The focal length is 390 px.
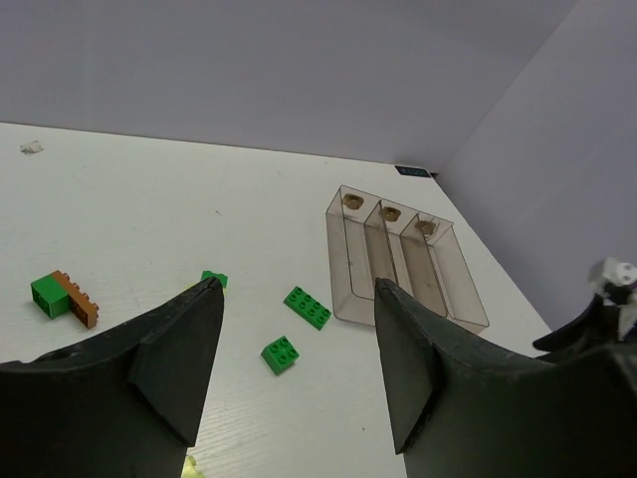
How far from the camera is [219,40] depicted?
0.568 meters

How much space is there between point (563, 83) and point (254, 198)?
664mm

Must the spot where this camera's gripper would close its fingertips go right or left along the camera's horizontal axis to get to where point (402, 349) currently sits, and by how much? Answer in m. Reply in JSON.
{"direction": "right", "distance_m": 0.029}

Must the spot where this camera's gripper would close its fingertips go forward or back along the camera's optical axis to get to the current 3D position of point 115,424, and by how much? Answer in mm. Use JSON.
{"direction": "back", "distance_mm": 78}

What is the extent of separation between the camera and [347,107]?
75.5cm

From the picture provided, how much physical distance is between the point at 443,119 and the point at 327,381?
0.666 metres

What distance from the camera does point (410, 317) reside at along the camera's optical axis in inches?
3.95

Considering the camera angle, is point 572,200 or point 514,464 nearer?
point 514,464

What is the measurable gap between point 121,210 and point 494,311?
0.649 m

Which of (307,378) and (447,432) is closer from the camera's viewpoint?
(447,432)

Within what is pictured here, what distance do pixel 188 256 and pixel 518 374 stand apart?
1.693 feet

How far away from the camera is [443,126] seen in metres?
0.905

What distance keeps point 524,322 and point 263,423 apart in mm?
557

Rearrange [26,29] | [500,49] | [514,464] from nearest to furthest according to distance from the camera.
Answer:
[514,464], [26,29], [500,49]

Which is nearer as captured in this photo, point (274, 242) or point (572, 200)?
point (274, 242)

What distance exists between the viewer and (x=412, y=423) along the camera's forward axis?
0.090 m

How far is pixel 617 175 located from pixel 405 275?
435mm

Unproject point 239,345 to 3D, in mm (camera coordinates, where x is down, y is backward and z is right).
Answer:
(123, -471, -86)

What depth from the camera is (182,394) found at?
0.106 m

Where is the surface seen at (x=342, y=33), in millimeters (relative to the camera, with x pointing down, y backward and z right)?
(-340, -631, 52)

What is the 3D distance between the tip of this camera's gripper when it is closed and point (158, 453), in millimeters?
74

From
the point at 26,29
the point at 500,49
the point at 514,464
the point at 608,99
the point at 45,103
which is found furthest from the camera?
the point at 500,49

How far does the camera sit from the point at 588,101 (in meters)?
0.741

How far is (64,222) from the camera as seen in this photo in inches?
18.94

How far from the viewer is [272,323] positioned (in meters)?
0.509

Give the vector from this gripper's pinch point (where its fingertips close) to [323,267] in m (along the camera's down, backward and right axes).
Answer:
(0.022, -0.467, 0.026)

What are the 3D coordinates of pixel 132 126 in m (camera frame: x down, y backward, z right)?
(-0.186, -0.622, -0.285)
